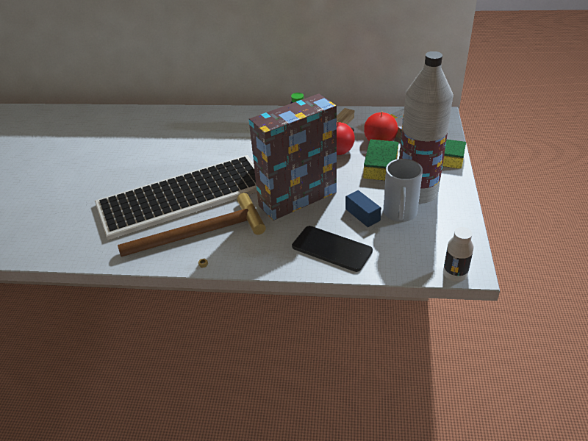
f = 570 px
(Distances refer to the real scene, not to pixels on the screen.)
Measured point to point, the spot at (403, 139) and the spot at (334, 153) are 0.14 metres apart.
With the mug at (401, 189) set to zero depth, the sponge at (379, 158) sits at 0.17 metres.
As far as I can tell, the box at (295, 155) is 1.12 metres from the camera.
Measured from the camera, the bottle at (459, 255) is 0.99 metres away.
